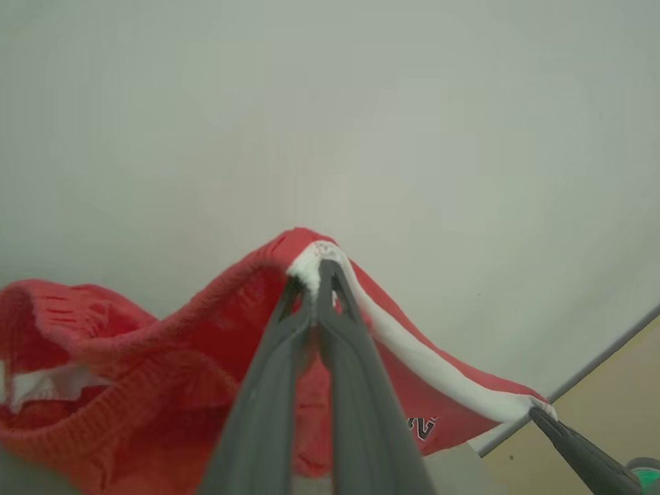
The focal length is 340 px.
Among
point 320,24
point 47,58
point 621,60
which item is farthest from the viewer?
point 621,60

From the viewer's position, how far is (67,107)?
0.829 feet

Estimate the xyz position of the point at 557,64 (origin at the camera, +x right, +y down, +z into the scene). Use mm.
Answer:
(281, -226, 423)

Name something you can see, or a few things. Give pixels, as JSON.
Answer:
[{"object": "red garment", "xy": [144, 384]}]

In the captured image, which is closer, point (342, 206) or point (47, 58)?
point (47, 58)

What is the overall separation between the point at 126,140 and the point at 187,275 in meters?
0.149

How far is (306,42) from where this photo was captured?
30.6 centimetres

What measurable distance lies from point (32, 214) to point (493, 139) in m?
0.513

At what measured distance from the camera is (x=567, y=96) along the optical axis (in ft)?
1.486

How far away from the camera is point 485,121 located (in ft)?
1.390

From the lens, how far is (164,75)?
0.273m

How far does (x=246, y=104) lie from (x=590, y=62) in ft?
1.467

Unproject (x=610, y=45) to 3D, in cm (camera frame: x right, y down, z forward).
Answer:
(36.0, -26.0, 43.5)

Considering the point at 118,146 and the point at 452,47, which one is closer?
the point at 118,146

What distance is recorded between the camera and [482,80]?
1.296 ft

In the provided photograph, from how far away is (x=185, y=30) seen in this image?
265mm

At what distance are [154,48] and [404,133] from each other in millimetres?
261

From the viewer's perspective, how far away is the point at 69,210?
284 mm
